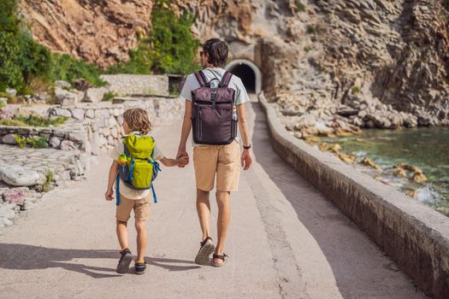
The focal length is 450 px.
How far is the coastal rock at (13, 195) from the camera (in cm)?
560.5
